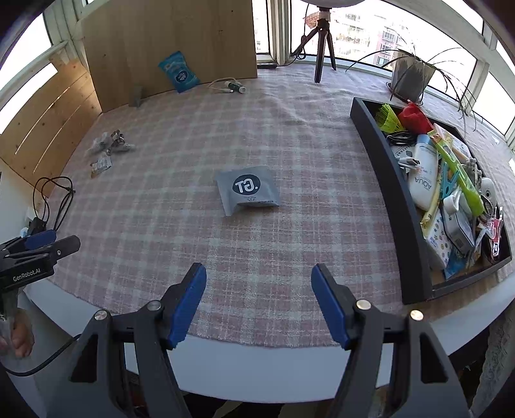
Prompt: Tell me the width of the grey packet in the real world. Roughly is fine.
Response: 3 inches.

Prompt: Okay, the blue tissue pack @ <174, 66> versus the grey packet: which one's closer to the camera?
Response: The grey packet.

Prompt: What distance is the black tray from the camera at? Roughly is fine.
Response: 6 inches.

